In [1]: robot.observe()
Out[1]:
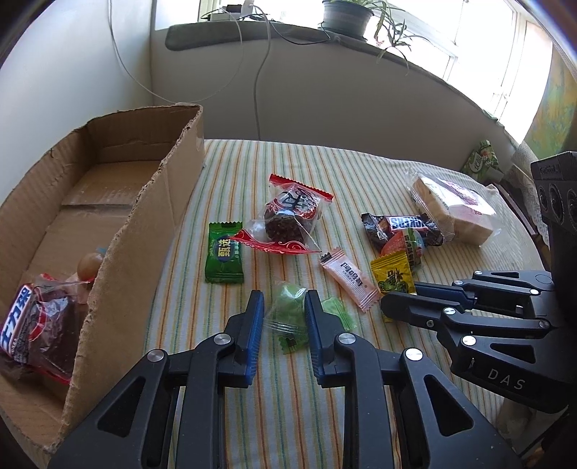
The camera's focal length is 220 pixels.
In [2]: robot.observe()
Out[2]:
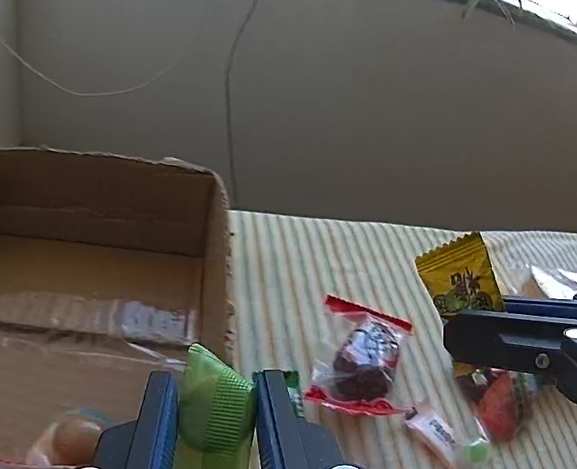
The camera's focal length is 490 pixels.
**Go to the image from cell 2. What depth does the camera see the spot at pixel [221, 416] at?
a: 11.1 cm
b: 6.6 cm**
a: 11.1 cm

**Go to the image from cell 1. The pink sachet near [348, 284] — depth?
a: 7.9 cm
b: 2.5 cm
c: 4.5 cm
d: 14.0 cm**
d: 14.0 cm

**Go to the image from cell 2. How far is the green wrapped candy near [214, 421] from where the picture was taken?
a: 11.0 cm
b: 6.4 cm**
a: 11.0 cm

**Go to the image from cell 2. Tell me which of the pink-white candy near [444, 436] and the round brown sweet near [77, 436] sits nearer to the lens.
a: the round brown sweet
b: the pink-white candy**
a: the round brown sweet

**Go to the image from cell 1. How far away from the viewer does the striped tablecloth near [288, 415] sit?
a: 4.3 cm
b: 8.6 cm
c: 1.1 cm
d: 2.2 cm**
b: 8.6 cm

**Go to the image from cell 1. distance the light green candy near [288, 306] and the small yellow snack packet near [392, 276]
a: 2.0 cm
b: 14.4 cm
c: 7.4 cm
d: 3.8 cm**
c: 7.4 cm

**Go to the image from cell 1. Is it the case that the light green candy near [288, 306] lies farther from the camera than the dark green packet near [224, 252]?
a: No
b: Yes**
a: No

